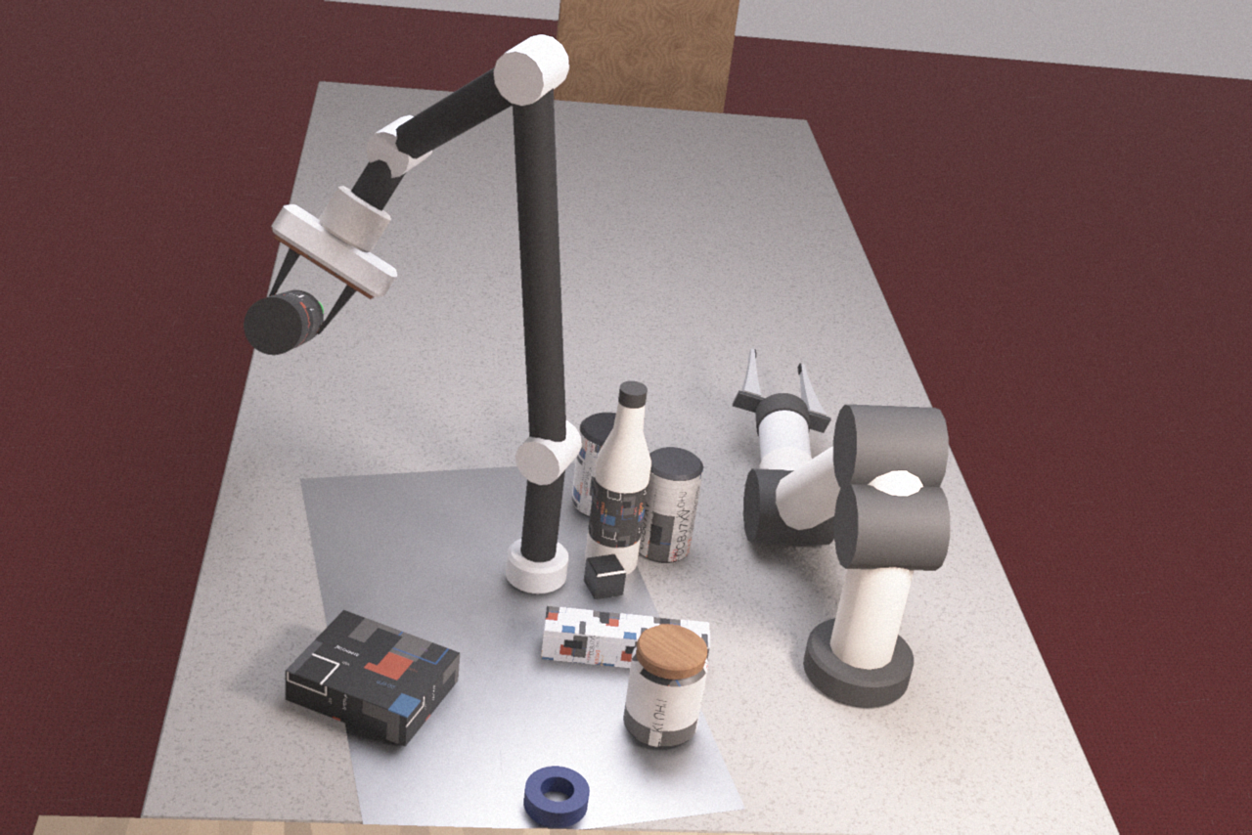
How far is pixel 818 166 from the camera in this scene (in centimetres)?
294.3

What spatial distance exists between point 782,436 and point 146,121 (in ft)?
10.975

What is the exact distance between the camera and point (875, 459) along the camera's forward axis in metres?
1.615

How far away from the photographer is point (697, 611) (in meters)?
1.807

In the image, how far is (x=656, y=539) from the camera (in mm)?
1856

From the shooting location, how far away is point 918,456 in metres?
1.620

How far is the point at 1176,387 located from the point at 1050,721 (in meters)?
2.577

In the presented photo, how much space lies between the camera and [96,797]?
8.339ft

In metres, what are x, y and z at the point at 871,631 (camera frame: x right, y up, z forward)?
(0.251, -0.219, 1.675)

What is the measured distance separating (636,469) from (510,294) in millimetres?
687

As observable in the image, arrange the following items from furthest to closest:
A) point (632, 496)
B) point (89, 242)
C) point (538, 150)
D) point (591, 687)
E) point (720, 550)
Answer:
point (89, 242) → point (720, 550) → point (632, 496) → point (591, 687) → point (538, 150)

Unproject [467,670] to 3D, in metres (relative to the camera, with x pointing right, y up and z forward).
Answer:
(-0.164, -0.260, 1.681)

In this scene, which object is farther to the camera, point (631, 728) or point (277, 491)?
point (277, 491)

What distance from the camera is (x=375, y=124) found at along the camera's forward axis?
2.879m

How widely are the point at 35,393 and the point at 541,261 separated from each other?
2.217 meters

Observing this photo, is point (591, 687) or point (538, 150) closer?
point (538, 150)

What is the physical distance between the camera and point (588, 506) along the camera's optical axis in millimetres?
1925
